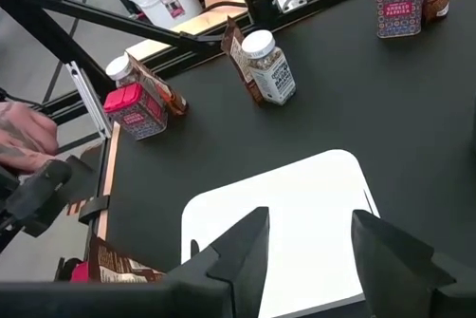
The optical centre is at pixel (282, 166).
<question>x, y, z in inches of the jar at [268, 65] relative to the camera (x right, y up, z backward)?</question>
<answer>(-0.8, 5.5, -16.8)</answer>
